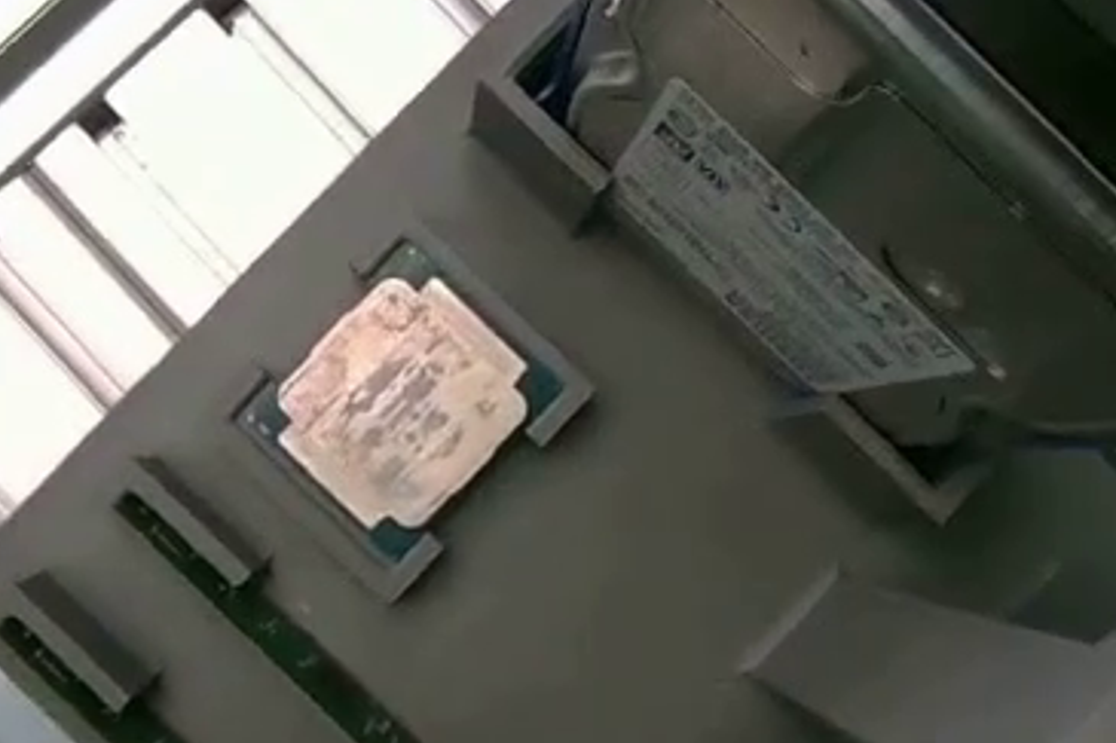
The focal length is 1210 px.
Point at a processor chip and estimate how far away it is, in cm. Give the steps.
Pixel: (402, 402)
Opposite edges: (320, 485), (484, 321)
Size in the image = √((484 - 320)² + (485 - 321)²) = 232 px
Real size ≈ 5.0 cm
Distance from the camera = focal length × real size / size in the image = 1210 × 5.0 / 232 = 26.1 cm
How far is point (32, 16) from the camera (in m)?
0.276
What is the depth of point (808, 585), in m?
0.270
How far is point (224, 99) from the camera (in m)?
0.278
